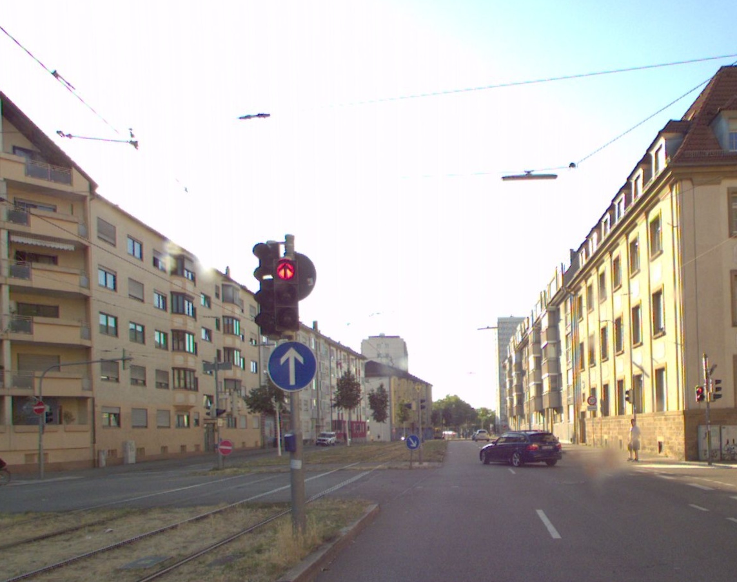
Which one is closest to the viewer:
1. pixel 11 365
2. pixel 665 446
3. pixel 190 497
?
pixel 190 497

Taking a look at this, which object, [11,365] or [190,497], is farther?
[11,365]

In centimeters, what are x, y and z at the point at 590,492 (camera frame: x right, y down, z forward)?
(507, 441, 1312)

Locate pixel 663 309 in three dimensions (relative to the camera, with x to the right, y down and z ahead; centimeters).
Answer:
(1285, 69, 2612)

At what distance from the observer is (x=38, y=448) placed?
33557 millimetres

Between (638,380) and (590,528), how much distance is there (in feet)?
77.9

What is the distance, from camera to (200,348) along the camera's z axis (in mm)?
53104

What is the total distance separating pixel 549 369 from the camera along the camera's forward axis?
51793mm

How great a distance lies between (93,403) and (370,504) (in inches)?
1213

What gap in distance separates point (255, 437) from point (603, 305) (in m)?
39.5

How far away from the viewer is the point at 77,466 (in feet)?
116

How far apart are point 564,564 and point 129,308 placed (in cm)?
4066

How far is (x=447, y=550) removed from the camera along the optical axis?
23.7 feet

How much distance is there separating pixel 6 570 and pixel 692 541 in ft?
27.3

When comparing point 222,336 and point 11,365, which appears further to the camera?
point 222,336

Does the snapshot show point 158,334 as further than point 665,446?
Yes

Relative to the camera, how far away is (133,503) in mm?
14012

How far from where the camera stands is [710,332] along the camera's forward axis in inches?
927

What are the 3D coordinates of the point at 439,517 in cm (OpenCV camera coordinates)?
(122, 375, 1005)

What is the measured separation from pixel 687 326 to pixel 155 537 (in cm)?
2181

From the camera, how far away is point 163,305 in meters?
48.1

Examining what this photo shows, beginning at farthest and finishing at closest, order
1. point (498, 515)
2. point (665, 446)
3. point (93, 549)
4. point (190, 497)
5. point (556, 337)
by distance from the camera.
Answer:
point (556, 337), point (665, 446), point (190, 497), point (498, 515), point (93, 549)

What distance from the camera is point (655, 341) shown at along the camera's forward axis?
2703 centimetres
